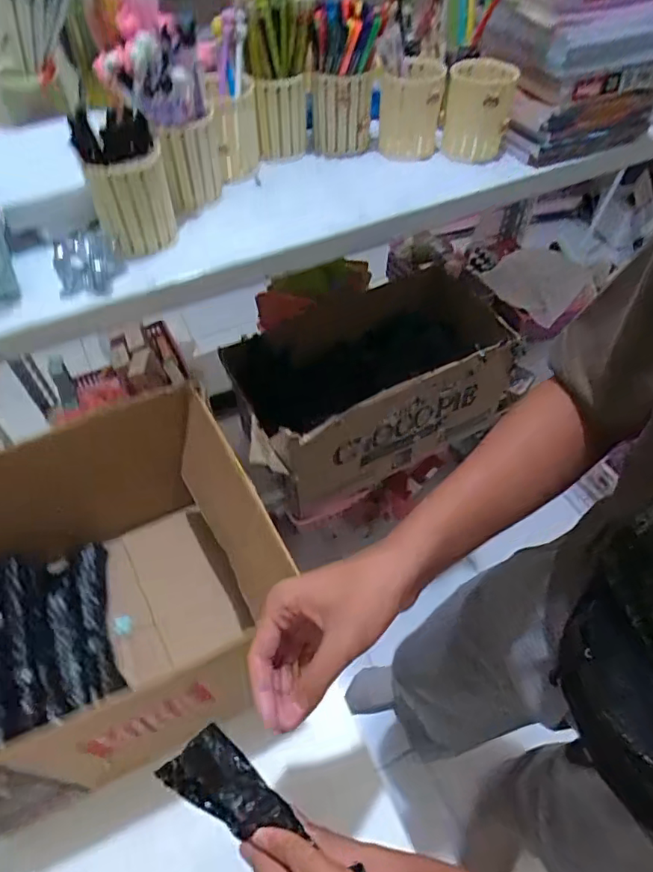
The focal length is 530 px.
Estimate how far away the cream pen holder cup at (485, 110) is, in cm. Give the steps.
Edge pixels: (486, 57), (465, 163)
Real span ≈ 15.2 cm
Span in the image = √((486 − 465)² + (163 − 57)²) = 108 px
Depth = focal length × real span ÷ span in the image = 530 × 15.2 ÷ 108 = 74.6 cm
